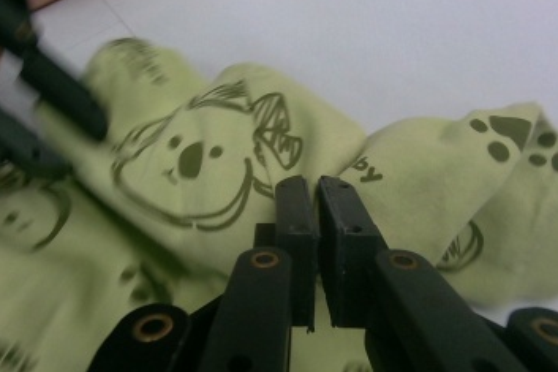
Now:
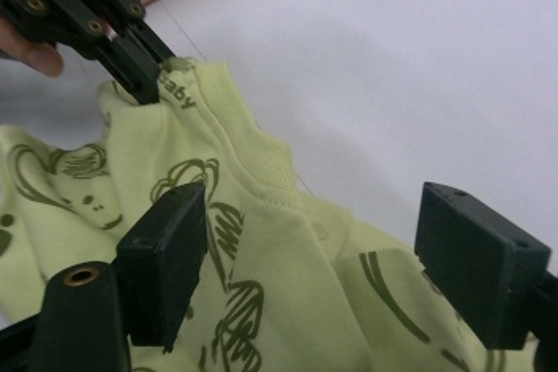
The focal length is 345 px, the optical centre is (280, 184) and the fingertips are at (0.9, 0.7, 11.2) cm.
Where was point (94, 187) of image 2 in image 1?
[14, 204]
